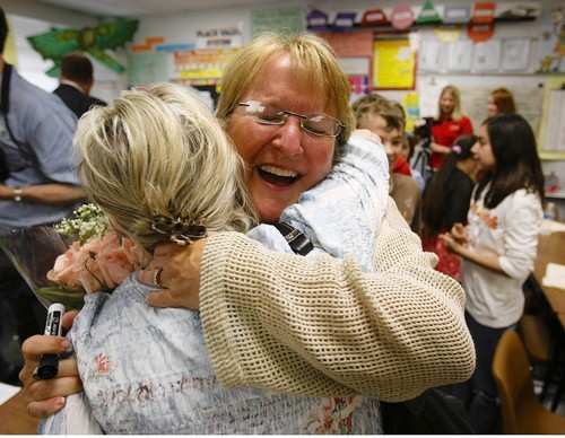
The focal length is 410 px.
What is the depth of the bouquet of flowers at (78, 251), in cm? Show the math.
Endpoints: (0, 248), (136, 249)
Real span: about 25.5 cm
Span in the image = sqrt((136 - 0)^2 + (249 - 248)^2) = 136 px
Distance = focal length * real span / span in the image = 410 * 25.5 / 136 = 76.9 cm
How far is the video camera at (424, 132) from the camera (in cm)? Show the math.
Endpoints: (425, 117), (423, 147)
Real span: about 31.0 cm
Span in the image = sqrt((425 - 423)^2 + (147 - 117)^2) = 30 px
Distance = focal length * real span / span in the image = 410 * 31.0 / 30 = 423.7 cm
